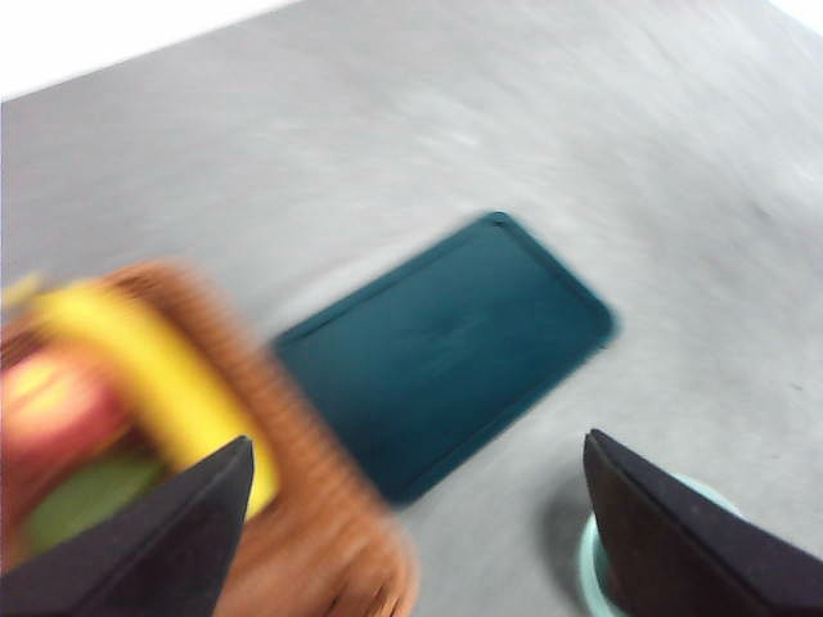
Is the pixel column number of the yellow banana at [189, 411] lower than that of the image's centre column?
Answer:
yes
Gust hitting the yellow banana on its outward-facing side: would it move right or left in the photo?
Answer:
right
